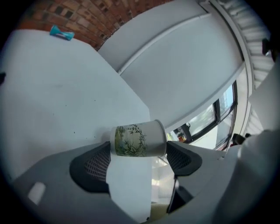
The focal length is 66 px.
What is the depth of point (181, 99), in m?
0.681
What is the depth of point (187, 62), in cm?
50.6
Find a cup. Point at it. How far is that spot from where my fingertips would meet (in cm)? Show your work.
Where the fingertips would meet: at (144, 141), depth ≈ 11.0 cm
Cup: at (139, 140), depth ≈ 8.3 cm
Ahead = object depth − fingertip depth = 8.3 − 11.0 = -2.7 cm
Right of the fingertips ≈ -0.9 cm
Down from the fingertips ≈ -1.4 cm
Total distance = √(ahead² + right² + down²) = √((-2.7)² + (-0.9)² + (-1.4)²) = 3.2 cm
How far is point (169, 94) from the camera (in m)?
0.672
